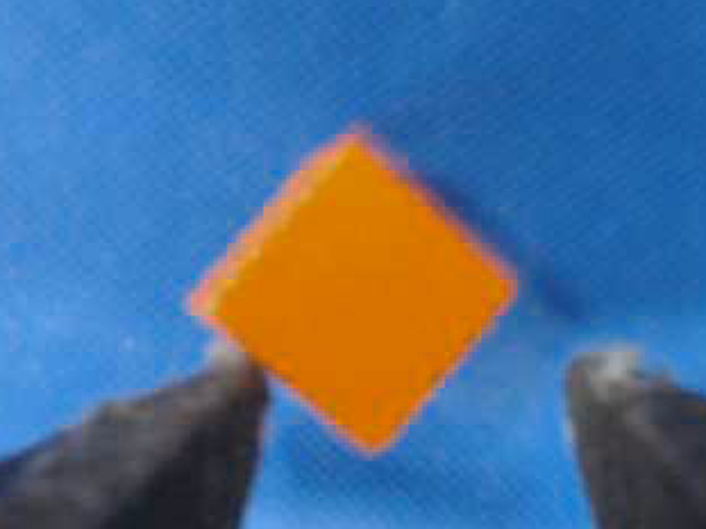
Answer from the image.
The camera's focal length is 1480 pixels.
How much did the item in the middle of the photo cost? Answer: The photo can't show what it cost, so I can't tell.
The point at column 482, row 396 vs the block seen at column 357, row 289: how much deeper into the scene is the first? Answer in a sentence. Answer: The point at column 482, row 396 sits deeper in the scene than the block seen at column 357, row 289, by 33 millimetres.
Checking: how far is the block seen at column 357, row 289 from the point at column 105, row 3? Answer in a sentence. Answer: A string stretched from the block seen at column 357, row 289 to the point at column 105, row 3 would measure 51 millimetres.
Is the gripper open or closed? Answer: The gripper is open, with its two fingers well apart.
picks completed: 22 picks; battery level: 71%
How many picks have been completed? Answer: 22 picks have been completed.
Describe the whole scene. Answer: An orange, square-faced block sits on a blue surface, turned so that it looks like a diamond. Two dark gripper fingers reach in from the lower left and lower right. The picture is rather blurry, and a shadow falls on the surface beside the block.
